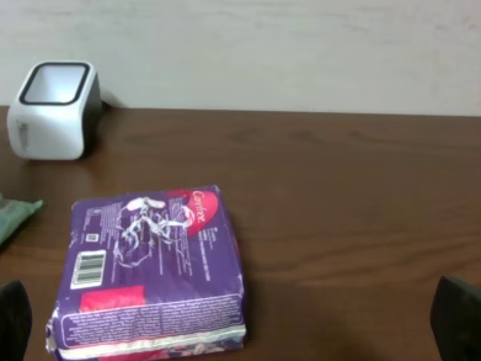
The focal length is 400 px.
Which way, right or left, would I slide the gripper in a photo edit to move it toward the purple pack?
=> left
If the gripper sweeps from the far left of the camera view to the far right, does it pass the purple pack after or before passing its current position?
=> before
